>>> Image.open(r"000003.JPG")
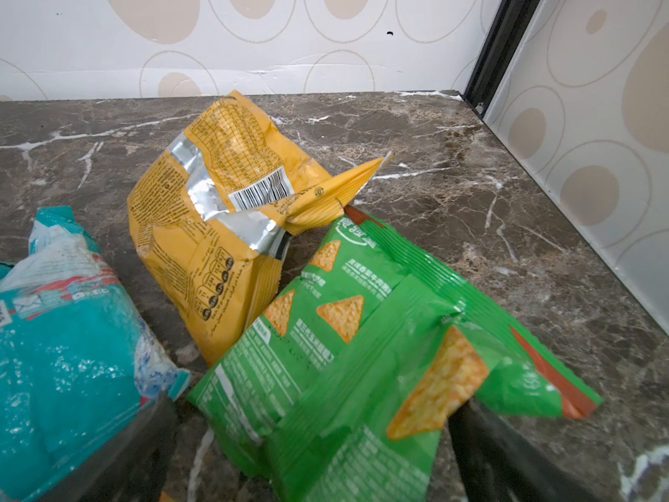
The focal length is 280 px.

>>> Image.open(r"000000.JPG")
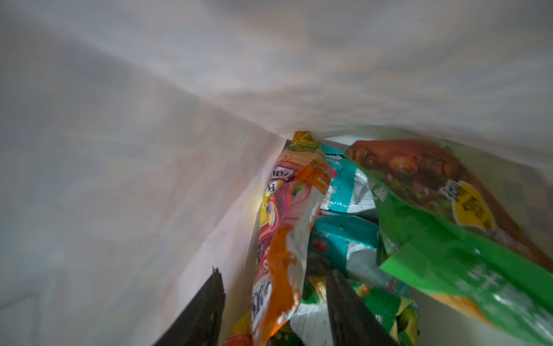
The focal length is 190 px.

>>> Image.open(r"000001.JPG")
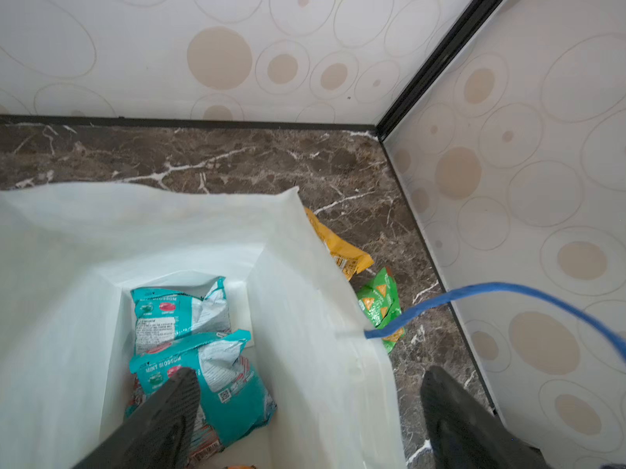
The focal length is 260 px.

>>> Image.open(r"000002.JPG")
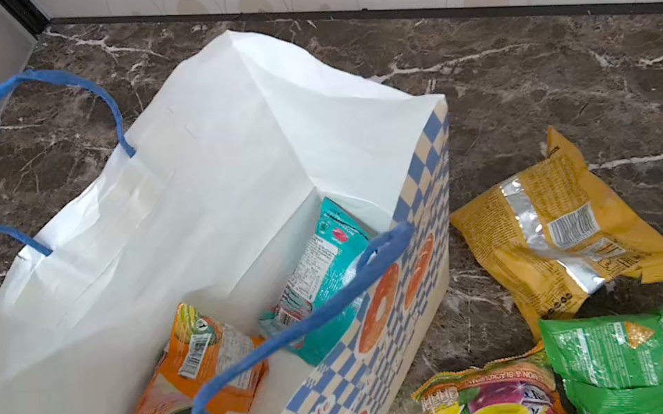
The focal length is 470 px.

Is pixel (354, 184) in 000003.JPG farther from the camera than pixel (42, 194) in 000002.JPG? no
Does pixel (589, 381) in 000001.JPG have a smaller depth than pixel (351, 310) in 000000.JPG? no
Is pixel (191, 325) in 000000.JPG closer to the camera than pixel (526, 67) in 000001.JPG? yes
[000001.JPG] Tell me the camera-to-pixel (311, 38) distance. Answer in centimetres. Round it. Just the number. 45
